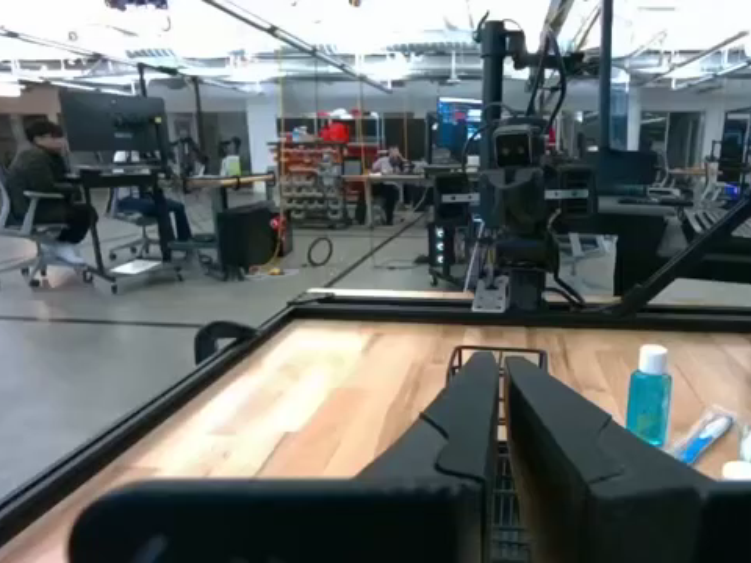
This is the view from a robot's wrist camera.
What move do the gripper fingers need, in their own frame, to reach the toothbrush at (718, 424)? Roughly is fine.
To get to the toothbrush at (718, 424): 228 millimeters right, 215 millimeters down and 289 millimeters forward.

